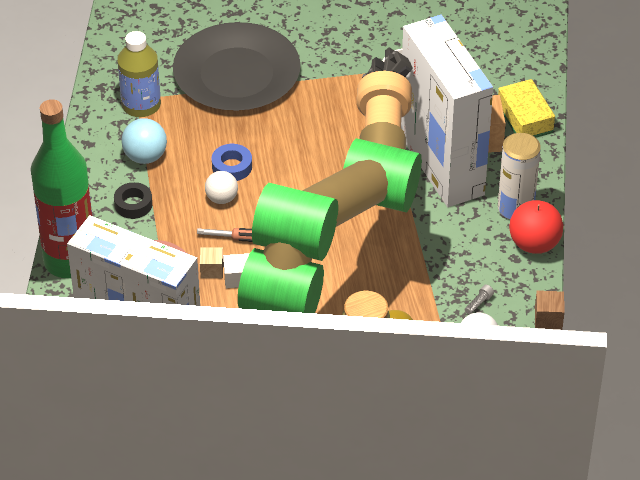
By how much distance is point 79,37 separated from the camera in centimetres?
444.6

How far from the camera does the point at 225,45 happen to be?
3467 millimetres

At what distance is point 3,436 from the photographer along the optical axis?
101.47 inches

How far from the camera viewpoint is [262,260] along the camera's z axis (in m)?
2.90

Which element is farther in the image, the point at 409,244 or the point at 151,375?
the point at 409,244

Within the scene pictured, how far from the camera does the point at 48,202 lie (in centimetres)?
304.3

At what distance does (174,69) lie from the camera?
3.41 m

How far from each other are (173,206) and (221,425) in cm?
77.3

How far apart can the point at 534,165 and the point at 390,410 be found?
0.77 meters

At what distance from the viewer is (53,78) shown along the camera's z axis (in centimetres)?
436.8

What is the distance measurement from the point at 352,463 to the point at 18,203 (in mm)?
1725

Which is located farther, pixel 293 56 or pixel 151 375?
pixel 293 56

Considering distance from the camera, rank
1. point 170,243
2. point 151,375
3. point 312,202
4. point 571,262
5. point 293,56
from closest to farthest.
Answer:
1. point 151,375
2. point 312,202
3. point 170,243
4. point 293,56
5. point 571,262

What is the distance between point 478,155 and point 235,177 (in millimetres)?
361

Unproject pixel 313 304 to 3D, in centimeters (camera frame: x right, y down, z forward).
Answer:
(-0.8, 8.4, 292.2)

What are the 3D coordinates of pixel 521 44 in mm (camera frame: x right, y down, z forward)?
(313, -304, 3478)

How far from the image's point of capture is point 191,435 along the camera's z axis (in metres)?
2.54
